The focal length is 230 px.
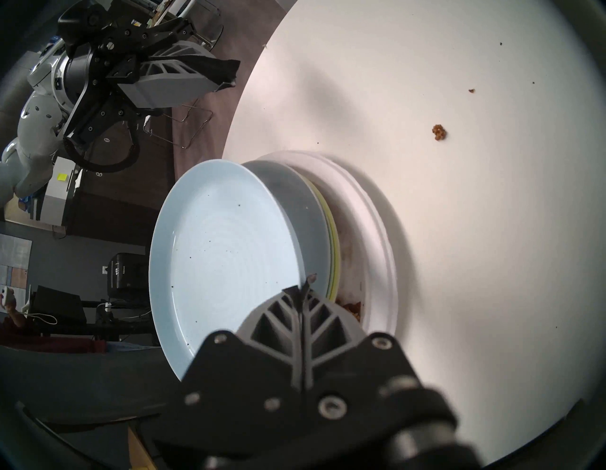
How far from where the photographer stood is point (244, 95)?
32.7 cm

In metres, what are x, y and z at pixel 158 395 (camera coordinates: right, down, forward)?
(-0.205, 0.240, 0.285)

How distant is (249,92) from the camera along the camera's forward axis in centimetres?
32.0

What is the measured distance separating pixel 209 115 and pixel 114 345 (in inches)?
80.59

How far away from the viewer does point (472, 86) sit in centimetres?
14.1

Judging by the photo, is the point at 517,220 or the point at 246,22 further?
the point at 246,22

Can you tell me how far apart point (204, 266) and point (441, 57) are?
26.3cm

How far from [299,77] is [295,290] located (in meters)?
0.255

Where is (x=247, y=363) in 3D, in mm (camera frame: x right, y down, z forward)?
(-15, 39, 64)

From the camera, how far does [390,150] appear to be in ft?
0.570

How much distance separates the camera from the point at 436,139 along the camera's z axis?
0.499 ft

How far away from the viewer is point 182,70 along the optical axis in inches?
5.16

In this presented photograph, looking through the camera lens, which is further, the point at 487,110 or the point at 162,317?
the point at 162,317

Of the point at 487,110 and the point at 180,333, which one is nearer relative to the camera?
the point at 487,110

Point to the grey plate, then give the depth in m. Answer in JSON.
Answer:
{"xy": [294, 210], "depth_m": 0.155}

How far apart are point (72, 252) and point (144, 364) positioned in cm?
223.0

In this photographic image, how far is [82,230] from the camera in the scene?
1.730 metres

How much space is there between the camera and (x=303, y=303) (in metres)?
0.105
